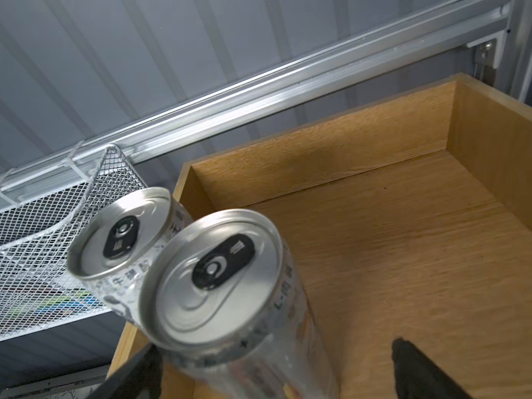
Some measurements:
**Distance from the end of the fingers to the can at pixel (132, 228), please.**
About 8.3 centimeters

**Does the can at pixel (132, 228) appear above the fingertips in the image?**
Yes

